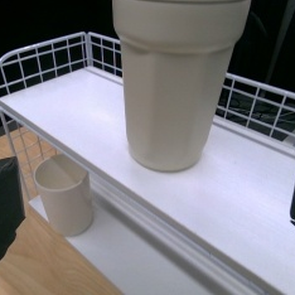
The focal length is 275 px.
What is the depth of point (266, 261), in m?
0.174
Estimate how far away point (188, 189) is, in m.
0.224
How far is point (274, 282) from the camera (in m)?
0.163
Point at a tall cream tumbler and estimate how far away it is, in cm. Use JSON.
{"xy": [177, 81], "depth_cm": 18.3}
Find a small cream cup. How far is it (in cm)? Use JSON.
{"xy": [63, 193], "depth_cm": 33.5}
